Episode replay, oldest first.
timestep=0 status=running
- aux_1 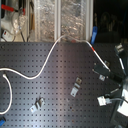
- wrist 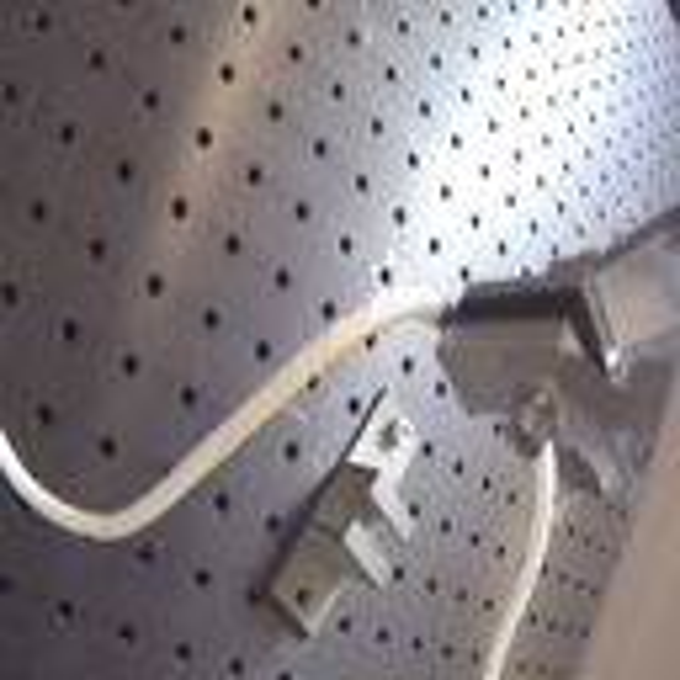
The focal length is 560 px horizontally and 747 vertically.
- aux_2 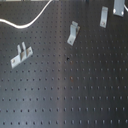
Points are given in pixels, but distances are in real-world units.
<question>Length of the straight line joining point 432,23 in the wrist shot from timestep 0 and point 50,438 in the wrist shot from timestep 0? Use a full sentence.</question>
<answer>The distance from point 432,23 in the wrist shot from timestep 0 to point 50,438 in the wrist shot from timestep 0 is 242 mm.</answer>
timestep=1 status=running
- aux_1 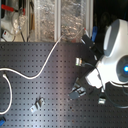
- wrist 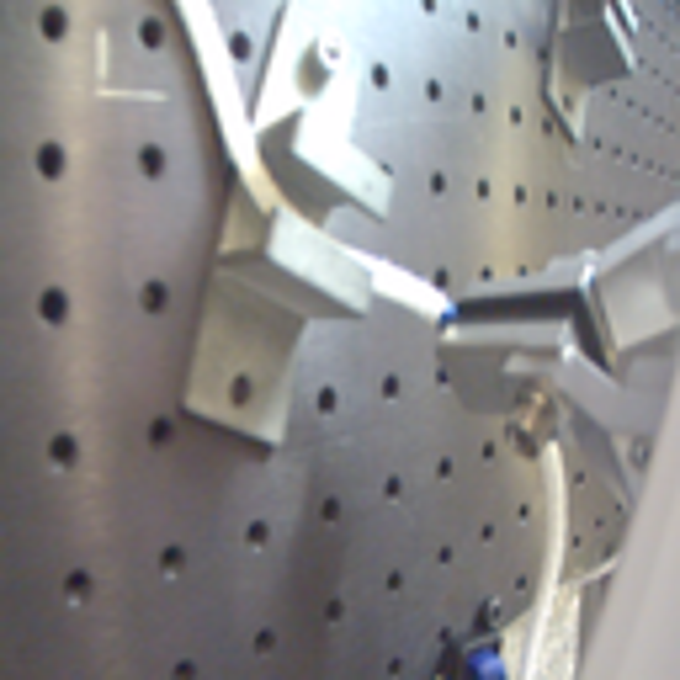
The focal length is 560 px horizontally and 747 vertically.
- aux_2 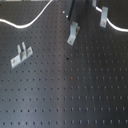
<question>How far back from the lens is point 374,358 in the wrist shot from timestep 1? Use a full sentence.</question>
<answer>The z-distance from the camera to point 374,358 in the wrist shot from timestep 1 is 169 mm.</answer>
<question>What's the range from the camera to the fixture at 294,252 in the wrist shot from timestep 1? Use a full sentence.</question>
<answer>The fixture at 294,252 in the wrist shot from timestep 1 lies at roughly 117 mm from the camera.</answer>
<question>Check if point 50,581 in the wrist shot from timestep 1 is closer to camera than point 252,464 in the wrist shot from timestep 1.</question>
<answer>Yes</answer>
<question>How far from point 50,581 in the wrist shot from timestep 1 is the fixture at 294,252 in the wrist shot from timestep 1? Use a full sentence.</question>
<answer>The estimated distance from point 50,581 in the wrist shot from timestep 1 to the fixture at 294,252 in the wrist shot from timestep 1 is 79 mm.</answer>
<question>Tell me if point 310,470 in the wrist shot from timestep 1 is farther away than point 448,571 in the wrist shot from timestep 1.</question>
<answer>No</answer>
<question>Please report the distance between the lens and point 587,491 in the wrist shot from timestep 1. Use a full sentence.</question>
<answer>The depth of point 587,491 in the wrist shot from timestep 1 is 259 mm.</answer>
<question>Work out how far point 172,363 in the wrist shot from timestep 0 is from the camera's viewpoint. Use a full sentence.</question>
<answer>Point 172,363 in the wrist shot from timestep 0 appears at a camera distance of 203 mm.</answer>
